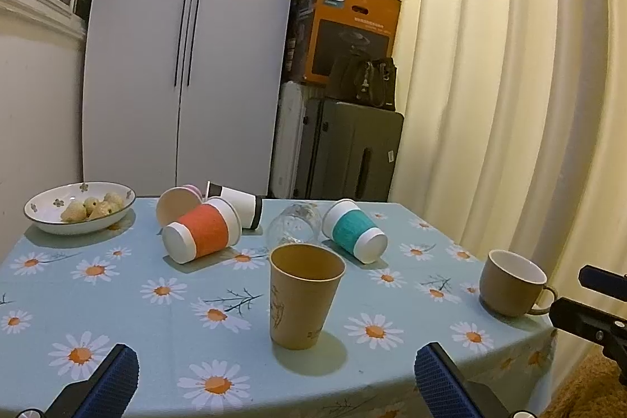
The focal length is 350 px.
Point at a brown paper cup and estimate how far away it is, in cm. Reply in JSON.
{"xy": [297, 300], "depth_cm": 30.1}
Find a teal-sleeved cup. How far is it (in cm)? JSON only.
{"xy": [347, 226], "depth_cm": 51.7}
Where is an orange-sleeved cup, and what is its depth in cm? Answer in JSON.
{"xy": [210, 226], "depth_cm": 45.1}
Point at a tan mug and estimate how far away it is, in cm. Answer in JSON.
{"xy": [512, 282], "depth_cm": 38.7}
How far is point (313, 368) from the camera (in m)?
0.312
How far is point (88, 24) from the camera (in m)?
1.233
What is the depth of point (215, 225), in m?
0.455
